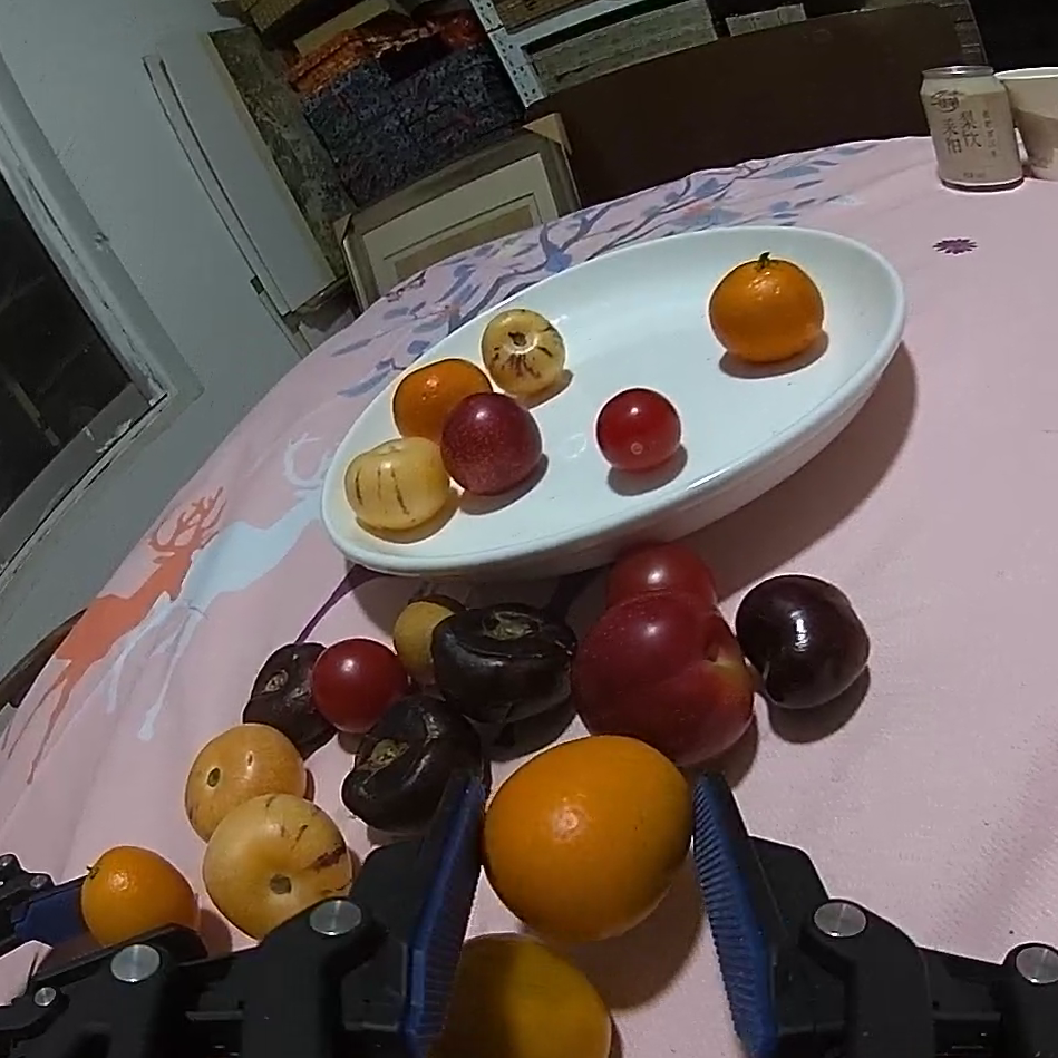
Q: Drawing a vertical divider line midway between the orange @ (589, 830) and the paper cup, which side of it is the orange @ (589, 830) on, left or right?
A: left
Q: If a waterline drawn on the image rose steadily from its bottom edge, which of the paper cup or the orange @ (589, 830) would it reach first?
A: the orange
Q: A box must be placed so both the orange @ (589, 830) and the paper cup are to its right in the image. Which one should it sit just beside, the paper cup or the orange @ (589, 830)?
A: the orange
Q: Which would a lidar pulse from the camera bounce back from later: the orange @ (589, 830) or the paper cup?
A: the paper cup
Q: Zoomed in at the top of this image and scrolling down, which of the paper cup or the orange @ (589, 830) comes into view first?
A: the paper cup
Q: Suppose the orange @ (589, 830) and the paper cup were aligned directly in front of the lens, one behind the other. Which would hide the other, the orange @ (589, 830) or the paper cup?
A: the orange
